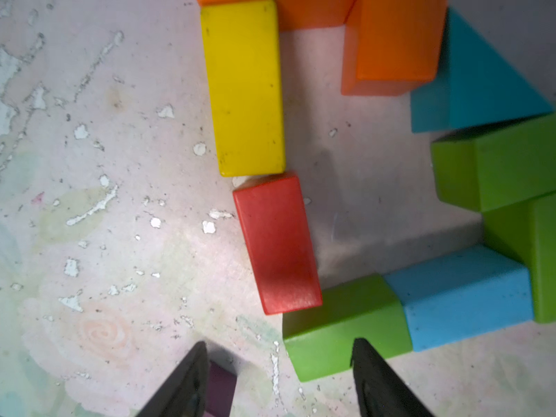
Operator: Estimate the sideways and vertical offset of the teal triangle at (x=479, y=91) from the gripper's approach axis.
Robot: right 0.077 meters; up 0.087 meters
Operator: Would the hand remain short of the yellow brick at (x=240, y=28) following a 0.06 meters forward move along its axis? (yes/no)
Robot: no
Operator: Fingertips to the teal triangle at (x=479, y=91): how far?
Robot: roughly 0.122 meters
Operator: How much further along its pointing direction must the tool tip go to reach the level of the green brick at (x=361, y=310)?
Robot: roughly 0.023 meters
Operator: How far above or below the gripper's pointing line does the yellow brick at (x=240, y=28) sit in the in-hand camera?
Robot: up 0.107 meters
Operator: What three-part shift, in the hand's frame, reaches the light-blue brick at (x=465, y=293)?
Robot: right 0.090 meters; up 0.007 meters; forward 0.021 meters
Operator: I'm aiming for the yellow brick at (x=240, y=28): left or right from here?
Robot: left
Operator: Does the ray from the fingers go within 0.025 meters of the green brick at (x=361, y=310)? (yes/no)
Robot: no
